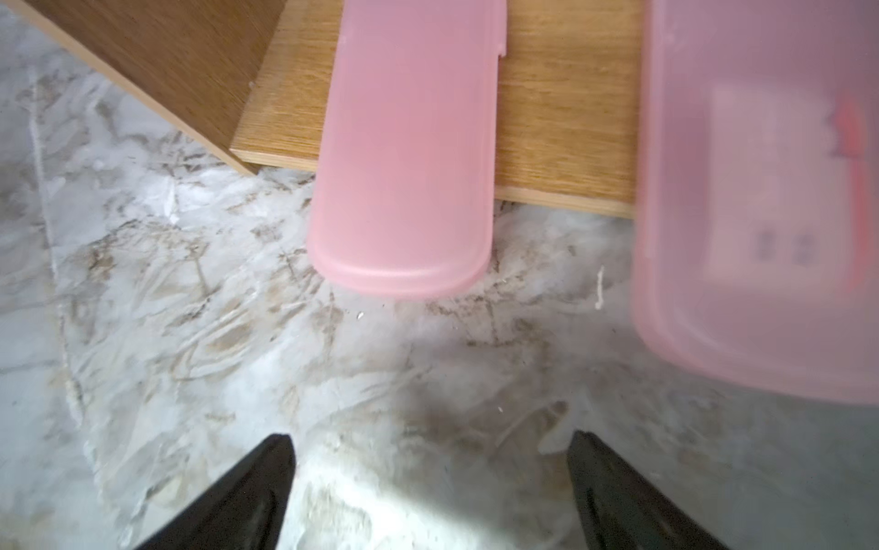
### Estimate how far the translucent pink pencil case at (404, 186) sits to the left or right of the gripper tips. Answer in cm.
1.2cm left

### Suppose you drive the end effector forward by 2cm. Would you still come up short of the translucent pink pencil case at (404, 186)? (yes/no)
Yes

### Does the robot need to move its hand up or down, as its camera sees things, to point at the translucent pink pencil case at (404, 186)?
Up

